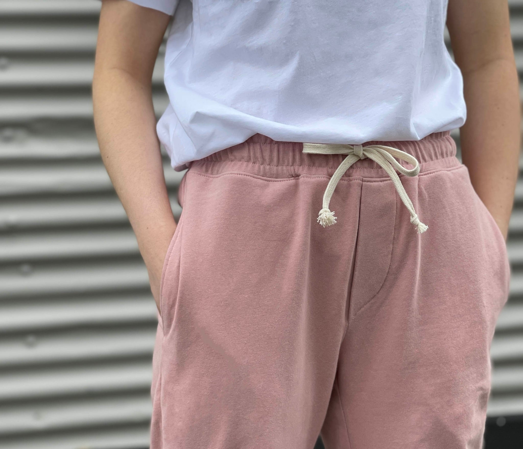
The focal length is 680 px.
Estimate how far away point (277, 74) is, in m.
0.740
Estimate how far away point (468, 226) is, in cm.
79.0
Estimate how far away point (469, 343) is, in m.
0.775
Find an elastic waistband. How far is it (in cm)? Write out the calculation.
Pixel: (324, 164)
Edges: (191, 164), (454, 154)
Span in the image = √((454 − 191)² + (164 − 154)²) = 263 px
Physical span ≈ 29.0 cm
Depth = focal length × physical span / span in the image = 680 × 29.0 / 263 = 75.0 cm
